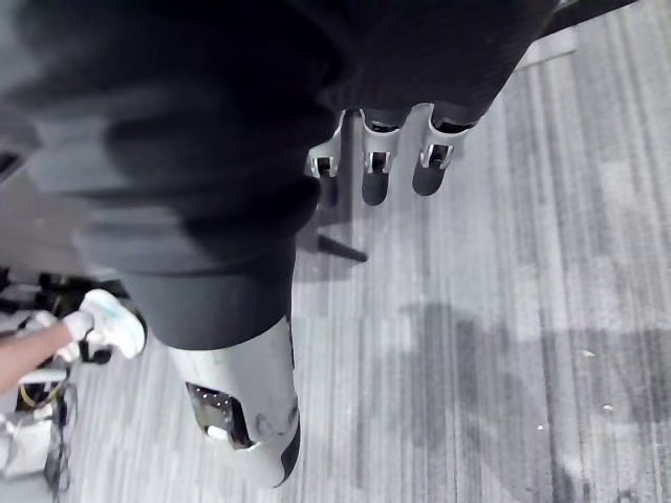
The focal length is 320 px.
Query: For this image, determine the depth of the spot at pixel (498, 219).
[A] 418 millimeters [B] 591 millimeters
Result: B
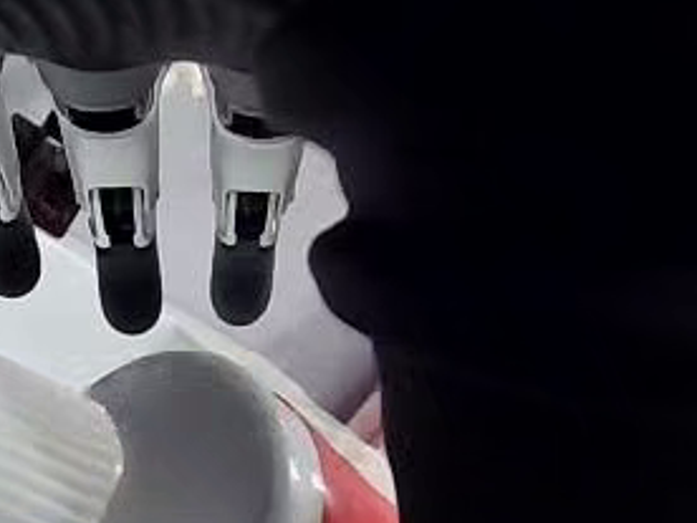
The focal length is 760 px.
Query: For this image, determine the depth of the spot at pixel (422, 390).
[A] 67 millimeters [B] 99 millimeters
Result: A
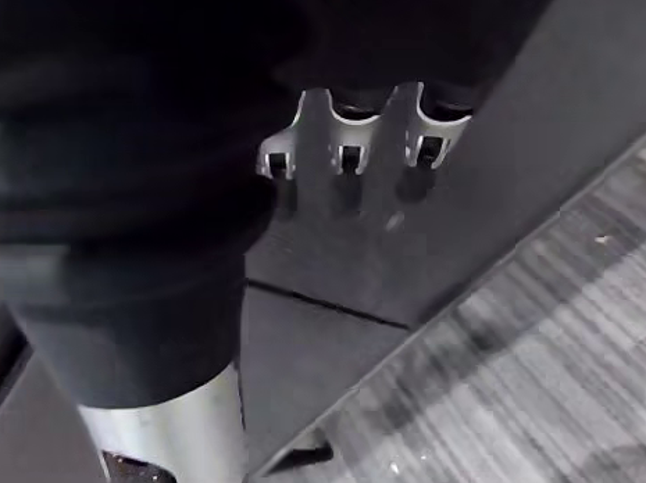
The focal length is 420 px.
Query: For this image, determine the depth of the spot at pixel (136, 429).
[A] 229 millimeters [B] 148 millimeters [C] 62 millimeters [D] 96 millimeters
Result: C
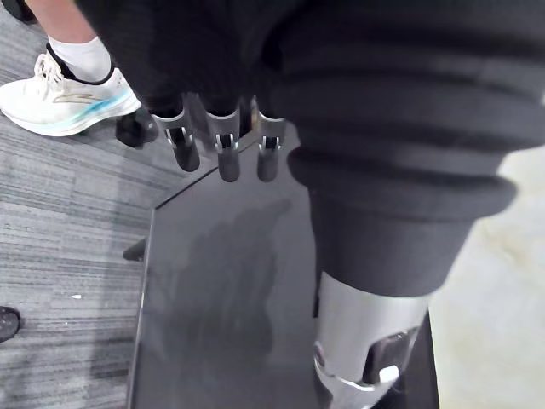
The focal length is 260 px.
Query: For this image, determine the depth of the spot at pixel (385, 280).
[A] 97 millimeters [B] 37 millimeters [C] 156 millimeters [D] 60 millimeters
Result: D
